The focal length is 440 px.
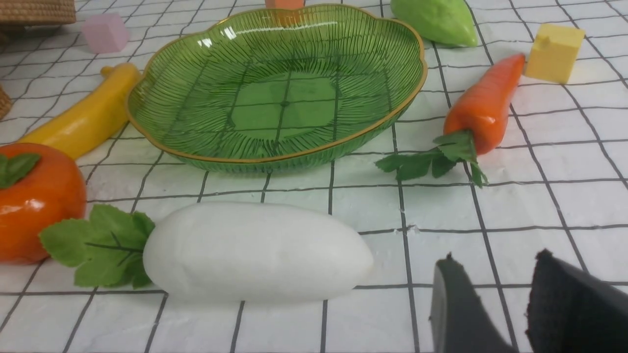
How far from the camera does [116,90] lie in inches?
15.26

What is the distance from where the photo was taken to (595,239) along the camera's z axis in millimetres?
257

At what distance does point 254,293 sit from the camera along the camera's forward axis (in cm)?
23.3

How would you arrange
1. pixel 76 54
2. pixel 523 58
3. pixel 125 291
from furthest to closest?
pixel 76 54 → pixel 523 58 → pixel 125 291

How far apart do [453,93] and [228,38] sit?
226 millimetres

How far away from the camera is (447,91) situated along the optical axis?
38.5 cm

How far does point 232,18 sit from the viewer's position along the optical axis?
44.5 cm

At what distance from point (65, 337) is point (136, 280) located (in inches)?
1.88

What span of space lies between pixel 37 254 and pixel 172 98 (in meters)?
0.180

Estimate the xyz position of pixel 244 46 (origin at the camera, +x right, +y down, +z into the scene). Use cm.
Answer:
(-8.0, -13.9, 45.1)

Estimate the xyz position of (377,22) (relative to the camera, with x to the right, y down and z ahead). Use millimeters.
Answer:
(52, -155, 427)

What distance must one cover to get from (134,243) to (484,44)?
363 millimetres

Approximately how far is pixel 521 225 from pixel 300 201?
0.142 m

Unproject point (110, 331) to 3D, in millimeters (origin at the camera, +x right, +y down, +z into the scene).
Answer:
(-120, 83, 252)

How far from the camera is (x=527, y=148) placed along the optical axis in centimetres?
31.9

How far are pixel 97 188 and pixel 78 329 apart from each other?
0.124m

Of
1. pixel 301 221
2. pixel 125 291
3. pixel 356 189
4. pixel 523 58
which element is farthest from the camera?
pixel 523 58

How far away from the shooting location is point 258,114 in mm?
392

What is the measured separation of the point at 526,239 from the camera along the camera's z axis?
263 mm

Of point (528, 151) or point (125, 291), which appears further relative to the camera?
point (528, 151)

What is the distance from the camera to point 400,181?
0.310 m

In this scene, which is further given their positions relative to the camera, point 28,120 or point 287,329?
point 28,120

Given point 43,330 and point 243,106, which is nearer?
point 43,330
